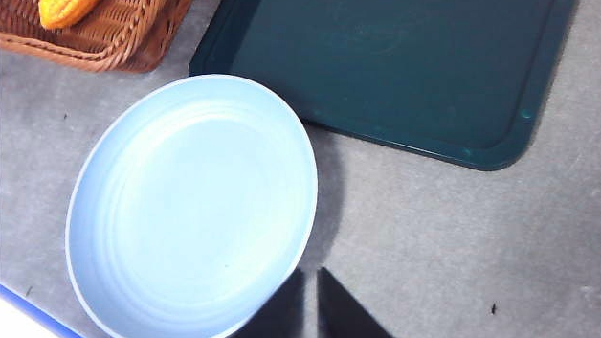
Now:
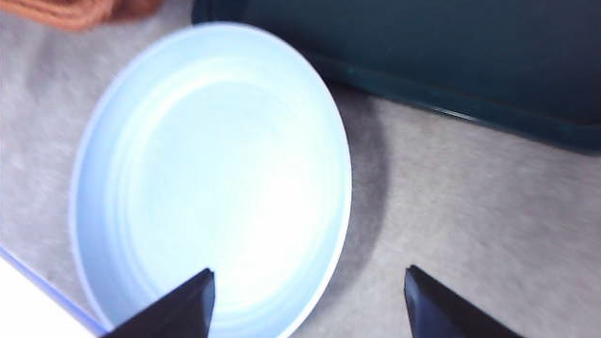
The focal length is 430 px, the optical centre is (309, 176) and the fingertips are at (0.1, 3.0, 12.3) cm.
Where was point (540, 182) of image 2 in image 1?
[452, 190]
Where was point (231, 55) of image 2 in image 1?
[222, 98]
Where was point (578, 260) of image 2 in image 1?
[479, 243]
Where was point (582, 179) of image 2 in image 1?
[480, 187]
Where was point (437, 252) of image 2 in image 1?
[380, 244]
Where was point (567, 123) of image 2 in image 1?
[469, 148]
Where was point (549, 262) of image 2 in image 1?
[460, 246]
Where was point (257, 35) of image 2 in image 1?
[247, 84]
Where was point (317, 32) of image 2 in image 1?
[292, 85]
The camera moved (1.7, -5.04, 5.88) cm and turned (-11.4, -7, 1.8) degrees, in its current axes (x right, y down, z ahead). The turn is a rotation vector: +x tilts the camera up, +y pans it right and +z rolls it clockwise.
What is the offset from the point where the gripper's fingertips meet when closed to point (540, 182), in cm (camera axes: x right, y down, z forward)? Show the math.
Match in image 1: (452, 190)
Lens distortion: small
Without the rotation = (452, 190) rotated by (11.4, 7, -1.8) degrees = (515, 96)
Shift in y = 96 − 182 = -86 px
Pixels from centre = 96 − 176 = -80 px
Depth = (focal length × move down − pixels from centre × move ahead) / shift = (430 × (-5.04) − (-80) × 5.88) / (-86) = (-2167.2 − (-470.4)) / (-86) = -1696.8 / (-86) = 19.7 cm
Right of the camera = (x − centre x) × depth / focal length = (540 − 309) × 19.7 / 430 = 10.6 cm
Down from the camera = (y − centre y) × depth / focal length = (182 − 176) × 19.7 / 430 = 0.3 cm
From the fingertips = (right, down, depth) − fingertips = (10.6, 0.3, 19.7) − (0.1, 3.0, 12.3) = (10.5, -2.7, 7.4) cm
Would the fingertips close on that exact spot? no
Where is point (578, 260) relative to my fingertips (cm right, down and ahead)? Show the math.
Match in image 1: (479, 243)
Lens distortion: small
Without the rotation = (479, 243) rotated by (11.4, 7, -1.8) degrees = (542, 152)
Shift in y = 152 − 260 = -108 px
Pixels from centre = 152 − 176 = -24 px
Depth = (focal length × move down − pixels from centre × move ahead) / shift = (430 × (-5.04) − (-24) × 5.88) / (-108) = (-2167.2 − (-141.12)) / (-108) = -2026.08 / (-108) = 18.8 cm
Right of the camera = (x − centre x) × depth / focal length = (578 − 309) × 18.8 / 430 = 11.8 cm
Down from the camera = (y − centre y) × depth / focal length = (260 − 176) × 18.8 / 430 = 3.7 cm
From the fingertips = (right, down, depth) − fingertips = (11.8, 3.7, 18.8) − (0.1, 3.0, 12.3) = (11.7, 0.7, 6.5) cm
Would the fingertips close on that exact spot? no
